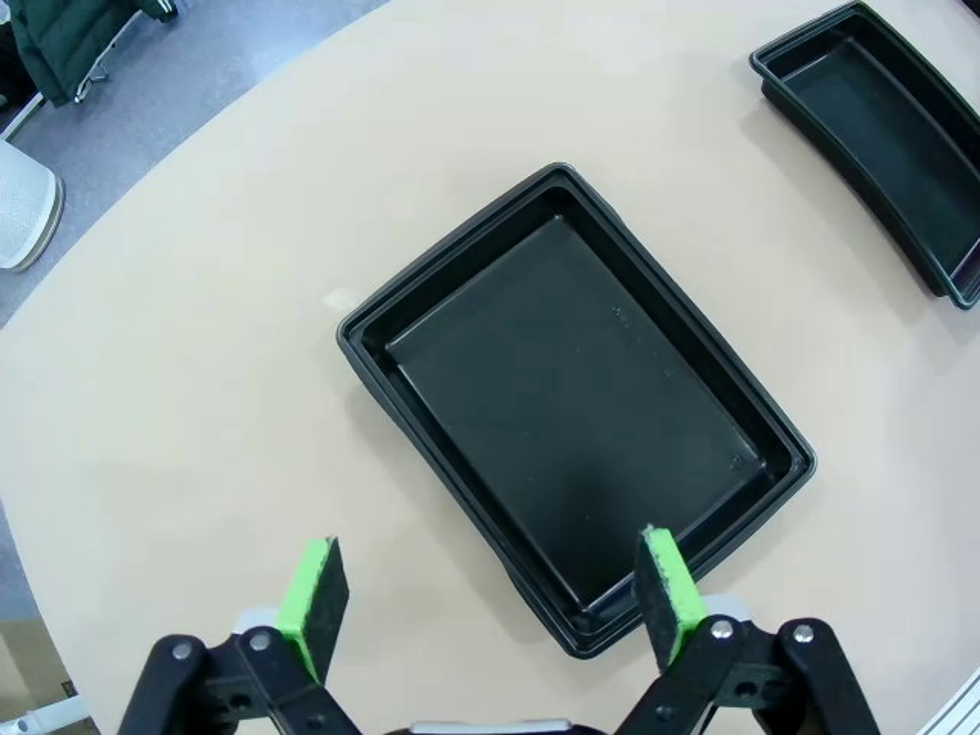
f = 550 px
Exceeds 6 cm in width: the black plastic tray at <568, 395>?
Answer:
yep
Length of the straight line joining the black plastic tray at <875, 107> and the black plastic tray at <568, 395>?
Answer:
28.5 cm or so.
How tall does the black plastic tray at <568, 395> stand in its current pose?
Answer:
It's 3.0 cm tall.
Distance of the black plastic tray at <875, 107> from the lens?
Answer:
I'd say 27.0 cm.
